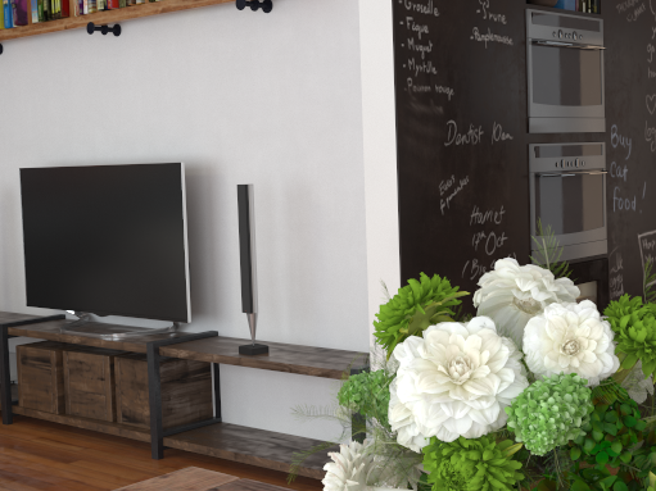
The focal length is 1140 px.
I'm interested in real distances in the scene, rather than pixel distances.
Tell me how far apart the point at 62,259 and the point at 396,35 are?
2.53m

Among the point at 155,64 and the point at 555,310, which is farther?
the point at 155,64

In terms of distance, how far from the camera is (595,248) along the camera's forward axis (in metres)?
4.67

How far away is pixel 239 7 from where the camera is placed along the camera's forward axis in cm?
465

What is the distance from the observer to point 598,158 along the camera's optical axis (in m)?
4.67

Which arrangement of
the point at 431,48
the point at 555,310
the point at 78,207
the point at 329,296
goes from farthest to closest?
the point at 78,207, the point at 329,296, the point at 431,48, the point at 555,310

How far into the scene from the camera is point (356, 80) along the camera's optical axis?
4474 mm

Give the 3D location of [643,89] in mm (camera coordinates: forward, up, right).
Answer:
(4978, 684, 1379)

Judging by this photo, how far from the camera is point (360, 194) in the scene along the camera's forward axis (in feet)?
14.8

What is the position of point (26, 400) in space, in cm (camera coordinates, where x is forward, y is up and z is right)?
(558, -76, -148)

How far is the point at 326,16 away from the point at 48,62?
1906 mm

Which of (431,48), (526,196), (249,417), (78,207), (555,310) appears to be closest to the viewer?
(555,310)

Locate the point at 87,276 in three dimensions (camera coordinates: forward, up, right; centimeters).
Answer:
(541, -15, -114)

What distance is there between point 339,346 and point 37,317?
2057 millimetres

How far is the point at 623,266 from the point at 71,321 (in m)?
2.74

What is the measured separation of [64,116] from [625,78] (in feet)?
9.04

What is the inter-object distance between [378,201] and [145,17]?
1.88 metres

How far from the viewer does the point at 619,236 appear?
15.9 feet

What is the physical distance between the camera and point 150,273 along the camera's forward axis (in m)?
5.10

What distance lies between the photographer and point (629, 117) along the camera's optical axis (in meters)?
4.88

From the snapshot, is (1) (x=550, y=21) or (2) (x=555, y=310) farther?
(1) (x=550, y=21)

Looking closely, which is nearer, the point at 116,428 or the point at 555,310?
the point at 555,310

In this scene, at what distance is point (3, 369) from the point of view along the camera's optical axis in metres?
5.63
